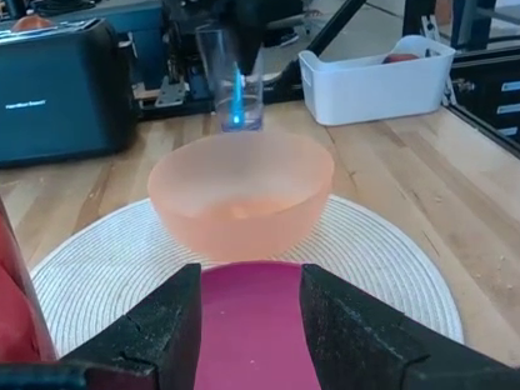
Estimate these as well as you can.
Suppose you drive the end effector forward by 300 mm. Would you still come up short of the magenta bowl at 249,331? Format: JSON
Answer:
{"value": false}
